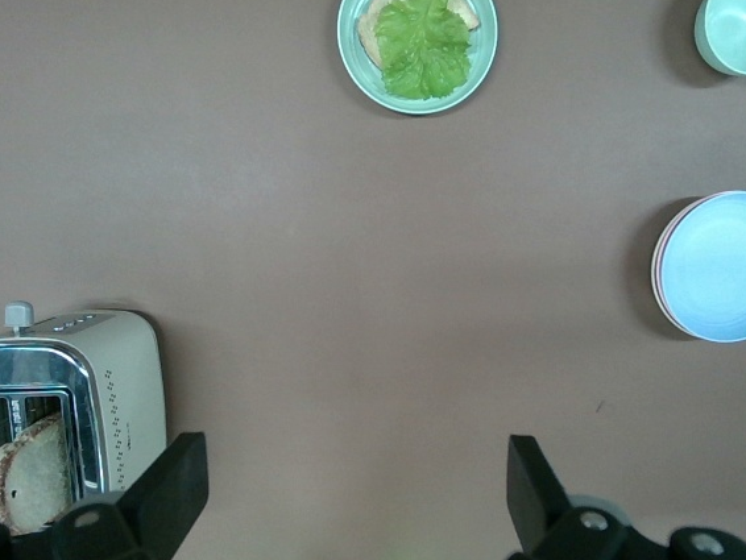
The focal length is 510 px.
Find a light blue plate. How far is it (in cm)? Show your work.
Pixel: (734, 254)
Edge pixels: (732, 191), (732, 340)
Size in the image = 340 - 191 = 149 px
Physical size ~ 19.9 cm
Distance = focal length * physical size / size in the image = 510 * 19.9 / 149 = 68.1 cm
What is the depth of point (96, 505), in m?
0.110
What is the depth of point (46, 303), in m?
0.667
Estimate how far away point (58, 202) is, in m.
0.653
